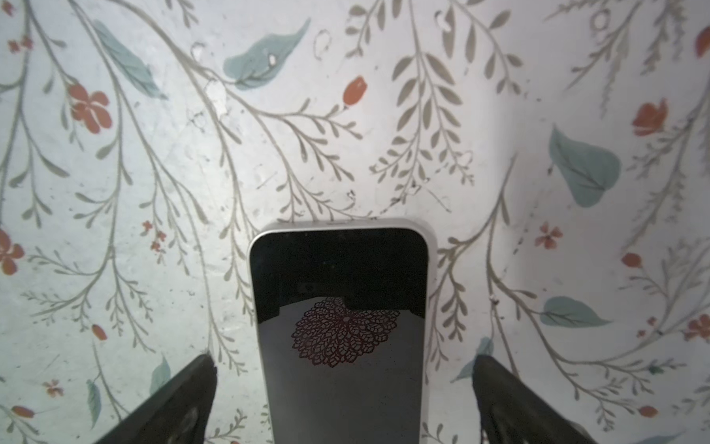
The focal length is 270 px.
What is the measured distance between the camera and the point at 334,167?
10.0cm

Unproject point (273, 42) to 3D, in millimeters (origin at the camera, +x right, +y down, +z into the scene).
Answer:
(-28, -56, 88)

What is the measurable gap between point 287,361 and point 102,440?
72mm

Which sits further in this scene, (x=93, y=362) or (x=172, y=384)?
(x=93, y=362)

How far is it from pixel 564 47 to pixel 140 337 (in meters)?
0.203

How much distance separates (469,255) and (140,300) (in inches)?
5.72

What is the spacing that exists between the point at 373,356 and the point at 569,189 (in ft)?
0.343

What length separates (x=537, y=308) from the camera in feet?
0.399

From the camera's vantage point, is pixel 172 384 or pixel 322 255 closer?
pixel 172 384

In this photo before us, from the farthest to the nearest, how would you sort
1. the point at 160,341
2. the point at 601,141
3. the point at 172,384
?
1. the point at 160,341
2. the point at 601,141
3. the point at 172,384

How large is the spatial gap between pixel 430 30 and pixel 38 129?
145 mm

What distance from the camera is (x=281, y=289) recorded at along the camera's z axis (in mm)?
113

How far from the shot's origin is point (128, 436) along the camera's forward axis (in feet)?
0.194

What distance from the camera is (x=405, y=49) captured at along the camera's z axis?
9.0 centimetres

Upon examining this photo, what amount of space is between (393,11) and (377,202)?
0.060 m

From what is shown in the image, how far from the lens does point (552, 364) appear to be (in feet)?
0.430

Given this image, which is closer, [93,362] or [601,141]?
[601,141]

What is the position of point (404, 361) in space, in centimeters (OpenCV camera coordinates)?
(2.3, 6.1, 12.6)

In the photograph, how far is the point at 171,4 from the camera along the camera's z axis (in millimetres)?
84

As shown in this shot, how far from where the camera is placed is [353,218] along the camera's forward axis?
4.19 inches

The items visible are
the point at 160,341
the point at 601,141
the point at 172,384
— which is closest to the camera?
the point at 172,384

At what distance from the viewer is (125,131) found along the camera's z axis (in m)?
0.094

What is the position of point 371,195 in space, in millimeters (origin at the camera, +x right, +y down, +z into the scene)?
(6, -10, 104)
